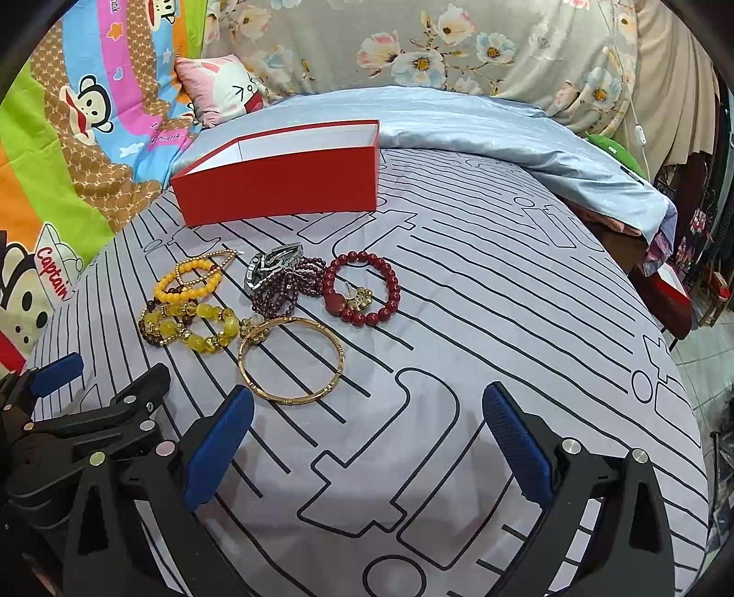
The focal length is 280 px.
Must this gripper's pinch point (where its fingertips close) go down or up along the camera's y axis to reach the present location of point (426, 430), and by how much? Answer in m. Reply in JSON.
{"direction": "down", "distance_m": 0.021}

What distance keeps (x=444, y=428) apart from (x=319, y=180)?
228 millimetres

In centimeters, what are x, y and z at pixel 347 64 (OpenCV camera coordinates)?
(-8.8, -100.3, 84.4)

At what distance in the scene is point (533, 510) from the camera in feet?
0.289

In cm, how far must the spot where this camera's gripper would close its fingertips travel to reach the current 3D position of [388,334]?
4.3

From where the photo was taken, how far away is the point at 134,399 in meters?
0.091

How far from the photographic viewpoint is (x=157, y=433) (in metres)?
0.080

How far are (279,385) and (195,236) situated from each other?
220 mm

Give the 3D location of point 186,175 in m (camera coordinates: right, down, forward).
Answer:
(-0.192, -0.140, 0.230)

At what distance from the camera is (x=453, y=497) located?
3.92 inches

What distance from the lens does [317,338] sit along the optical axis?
166 millimetres

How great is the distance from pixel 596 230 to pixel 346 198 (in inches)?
20.74

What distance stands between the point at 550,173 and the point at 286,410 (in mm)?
566

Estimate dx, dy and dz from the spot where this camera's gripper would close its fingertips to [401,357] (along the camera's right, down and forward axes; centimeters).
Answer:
(1.7, -1.0, 2.5)

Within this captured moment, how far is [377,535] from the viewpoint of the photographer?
90 millimetres

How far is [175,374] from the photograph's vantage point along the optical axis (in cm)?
14.7

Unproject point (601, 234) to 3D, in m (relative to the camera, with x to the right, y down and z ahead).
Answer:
(0.479, -0.153, 0.425)

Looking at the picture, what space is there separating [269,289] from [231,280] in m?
0.048

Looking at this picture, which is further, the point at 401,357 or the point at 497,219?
the point at 497,219

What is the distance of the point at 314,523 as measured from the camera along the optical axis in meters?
0.093

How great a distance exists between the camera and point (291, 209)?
0.874 feet

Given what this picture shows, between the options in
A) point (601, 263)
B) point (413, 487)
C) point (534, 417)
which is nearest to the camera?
point (534, 417)

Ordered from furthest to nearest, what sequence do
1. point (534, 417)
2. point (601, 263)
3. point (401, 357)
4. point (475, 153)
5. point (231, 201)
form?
1. point (475, 153)
2. point (231, 201)
3. point (601, 263)
4. point (401, 357)
5. point (534, 417)

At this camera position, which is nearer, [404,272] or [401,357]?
[401,357]

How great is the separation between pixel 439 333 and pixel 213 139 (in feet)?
2.294

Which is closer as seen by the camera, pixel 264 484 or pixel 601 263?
pixel 264 484

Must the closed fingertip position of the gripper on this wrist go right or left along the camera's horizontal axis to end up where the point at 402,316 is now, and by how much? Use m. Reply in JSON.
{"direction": "right", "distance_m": 0.020}
